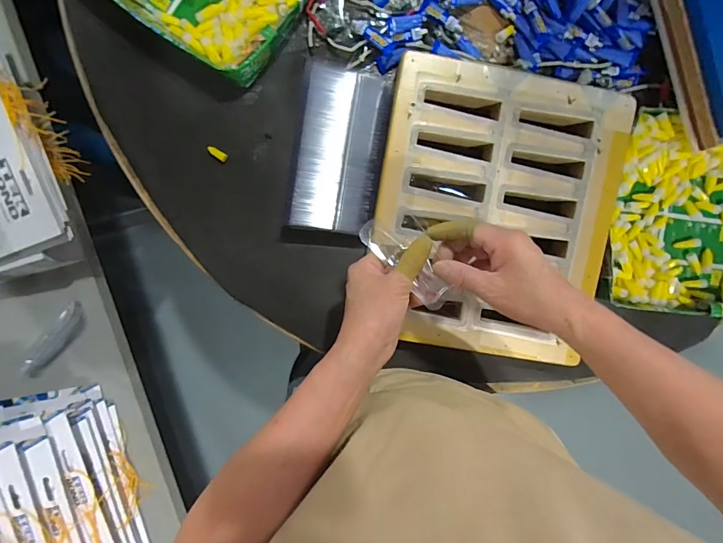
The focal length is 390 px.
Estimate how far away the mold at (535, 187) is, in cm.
48.5
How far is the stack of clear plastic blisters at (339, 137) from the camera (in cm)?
47.0
